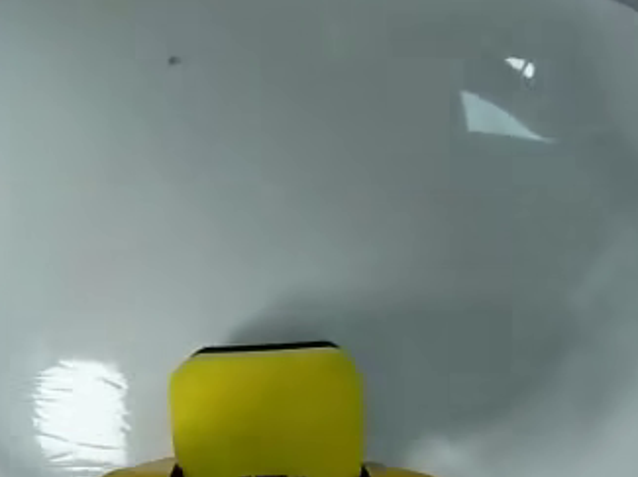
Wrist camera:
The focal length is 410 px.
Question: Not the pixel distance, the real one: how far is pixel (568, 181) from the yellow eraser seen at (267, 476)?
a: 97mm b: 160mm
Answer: b: 160mm

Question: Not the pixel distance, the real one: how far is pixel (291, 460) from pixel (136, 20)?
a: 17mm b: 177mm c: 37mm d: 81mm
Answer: b: 177mm

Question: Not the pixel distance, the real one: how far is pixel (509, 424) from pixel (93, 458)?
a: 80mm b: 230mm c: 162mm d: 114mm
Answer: c: 162mm

